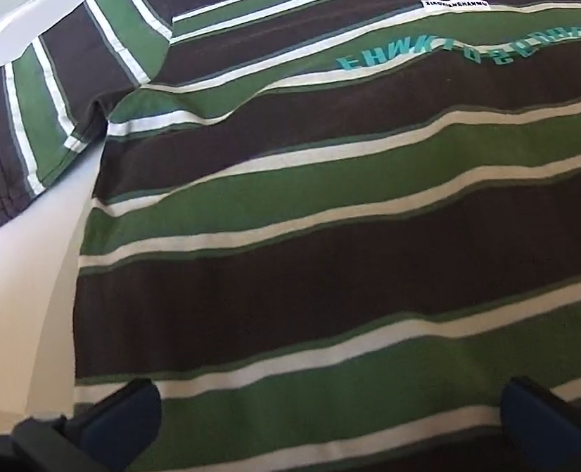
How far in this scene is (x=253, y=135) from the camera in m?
0.22

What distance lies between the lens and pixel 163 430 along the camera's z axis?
157 millimetres

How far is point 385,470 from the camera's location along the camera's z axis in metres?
0.14

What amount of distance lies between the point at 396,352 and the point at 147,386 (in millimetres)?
74

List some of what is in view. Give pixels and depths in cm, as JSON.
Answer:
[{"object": "T-shirt", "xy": [390, 171], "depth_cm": 19.2}]

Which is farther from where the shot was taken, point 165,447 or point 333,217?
point 333,217

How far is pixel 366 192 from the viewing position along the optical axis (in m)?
0.19

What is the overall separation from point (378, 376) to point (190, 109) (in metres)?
0.15

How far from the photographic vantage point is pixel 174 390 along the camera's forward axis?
6.41 inches

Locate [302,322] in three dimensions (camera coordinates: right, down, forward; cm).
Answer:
(0.4, 2.8, 16.7)

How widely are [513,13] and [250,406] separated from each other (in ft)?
0.76

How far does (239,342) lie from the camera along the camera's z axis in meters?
0.17

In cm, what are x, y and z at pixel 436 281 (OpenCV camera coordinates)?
(4.7, 1.5, 16.3)

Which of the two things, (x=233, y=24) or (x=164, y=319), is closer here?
(x=164, y=319)

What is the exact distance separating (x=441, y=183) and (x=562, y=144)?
5.6 cm

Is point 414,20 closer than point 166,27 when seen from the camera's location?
Yes

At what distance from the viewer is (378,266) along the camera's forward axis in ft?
0.56

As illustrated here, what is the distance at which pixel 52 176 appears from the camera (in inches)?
9.29
